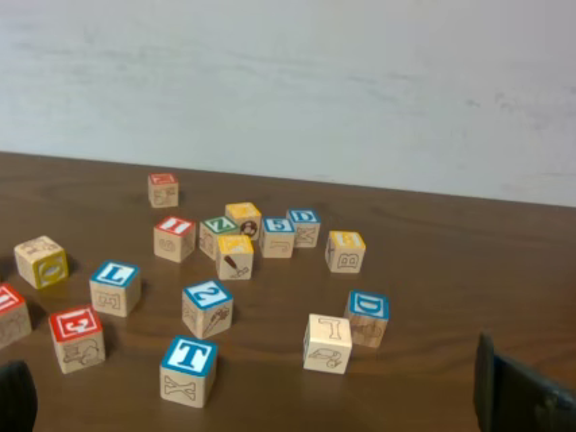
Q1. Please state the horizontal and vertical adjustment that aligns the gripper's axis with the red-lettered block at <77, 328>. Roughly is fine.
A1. 118mm left, then 105mm down

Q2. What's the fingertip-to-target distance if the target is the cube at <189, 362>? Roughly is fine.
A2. 193mm

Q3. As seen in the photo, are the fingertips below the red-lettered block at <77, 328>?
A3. yes

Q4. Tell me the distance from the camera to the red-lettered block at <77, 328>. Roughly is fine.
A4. 294mm

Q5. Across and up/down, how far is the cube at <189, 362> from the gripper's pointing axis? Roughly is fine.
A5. 41mm left, then 115mm down

